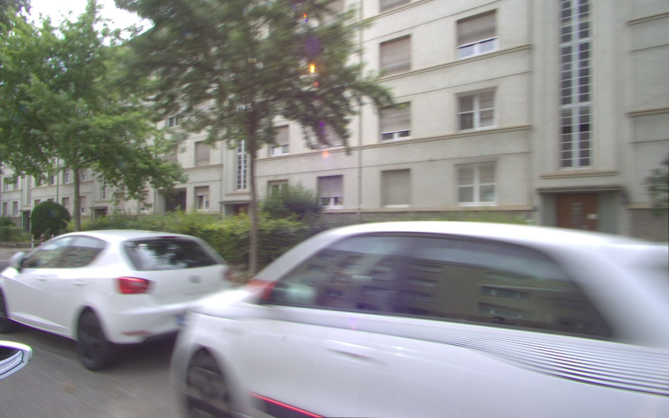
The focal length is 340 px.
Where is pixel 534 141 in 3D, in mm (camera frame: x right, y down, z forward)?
(7624, -2713, 13056)

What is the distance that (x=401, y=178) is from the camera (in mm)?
15947

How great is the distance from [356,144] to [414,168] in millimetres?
3281

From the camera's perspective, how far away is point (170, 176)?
1665 cm

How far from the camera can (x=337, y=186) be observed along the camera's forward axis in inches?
700

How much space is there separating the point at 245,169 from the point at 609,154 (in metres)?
18.3

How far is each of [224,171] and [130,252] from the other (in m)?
19.4

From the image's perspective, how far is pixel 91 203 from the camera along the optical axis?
31.7 metres

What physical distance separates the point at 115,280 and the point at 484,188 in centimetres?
1353

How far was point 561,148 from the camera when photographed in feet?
42.1

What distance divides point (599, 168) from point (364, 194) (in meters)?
9.17

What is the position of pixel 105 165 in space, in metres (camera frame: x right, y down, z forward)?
(-9.78, -2.05, 14.57)

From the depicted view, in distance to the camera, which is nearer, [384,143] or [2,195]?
[384,143]

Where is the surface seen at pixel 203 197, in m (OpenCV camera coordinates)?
(-9.26, -1.20, 24.06)

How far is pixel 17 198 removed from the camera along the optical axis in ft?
137

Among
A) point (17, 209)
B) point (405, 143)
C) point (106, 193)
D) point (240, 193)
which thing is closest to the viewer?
point (405, 143)

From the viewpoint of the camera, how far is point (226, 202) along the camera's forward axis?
21.5m

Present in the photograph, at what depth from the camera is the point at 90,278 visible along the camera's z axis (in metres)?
3.74

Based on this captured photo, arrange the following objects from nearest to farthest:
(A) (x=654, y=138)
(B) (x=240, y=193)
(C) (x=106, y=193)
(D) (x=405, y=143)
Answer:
(A) (x=654, y=138) → (D) (x=405, y=143) → (B) (x=240, y=193) → (C) (x=106, y=193)

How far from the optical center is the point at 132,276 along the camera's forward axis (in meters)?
3.60

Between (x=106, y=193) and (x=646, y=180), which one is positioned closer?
(x=646, y=180)

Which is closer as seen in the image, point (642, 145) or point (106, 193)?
point (642, 145)

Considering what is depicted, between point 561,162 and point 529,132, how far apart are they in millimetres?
1567
